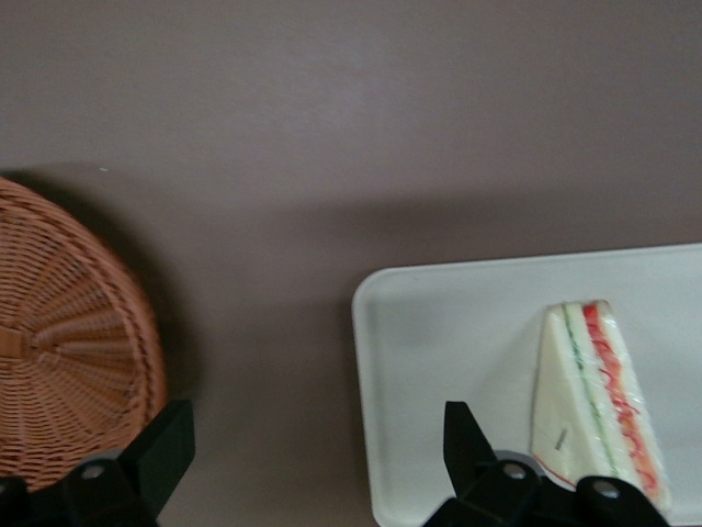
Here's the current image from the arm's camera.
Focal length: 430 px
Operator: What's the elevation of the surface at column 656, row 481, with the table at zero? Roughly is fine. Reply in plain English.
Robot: It's 9 cm up.
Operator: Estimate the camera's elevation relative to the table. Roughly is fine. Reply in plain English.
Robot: The camera is at 33 cm.
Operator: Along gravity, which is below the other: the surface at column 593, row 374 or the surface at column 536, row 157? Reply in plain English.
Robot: It's the surface at column 536, row 157.
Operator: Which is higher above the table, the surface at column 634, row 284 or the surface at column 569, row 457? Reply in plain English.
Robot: It's the surface at column 569, row 457.
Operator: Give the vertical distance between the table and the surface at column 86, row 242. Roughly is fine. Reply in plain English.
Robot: It's 6 cm up.
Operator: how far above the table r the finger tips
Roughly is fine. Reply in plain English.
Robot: The tips are 19 cm up.
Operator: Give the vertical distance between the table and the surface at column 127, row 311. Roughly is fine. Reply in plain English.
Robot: It's 5 cm up.
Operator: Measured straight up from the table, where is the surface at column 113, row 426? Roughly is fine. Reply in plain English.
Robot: Its height is 2 cm.
